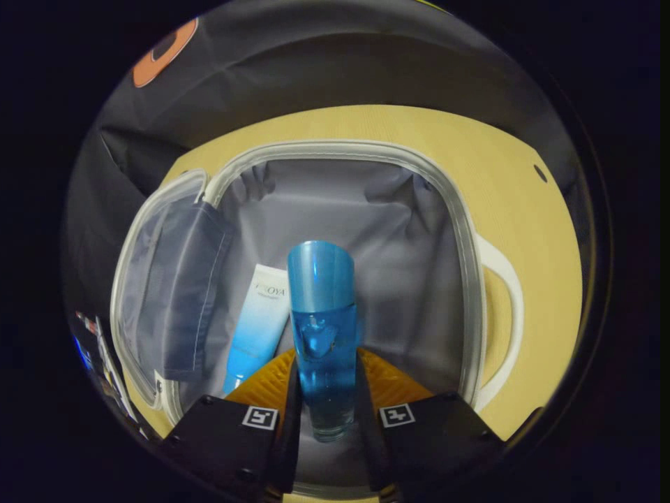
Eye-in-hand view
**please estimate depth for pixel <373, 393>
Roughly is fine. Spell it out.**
eighty-three millimetres

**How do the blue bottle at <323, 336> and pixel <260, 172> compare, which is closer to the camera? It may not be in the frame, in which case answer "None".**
the blue bottle at <323, 336>

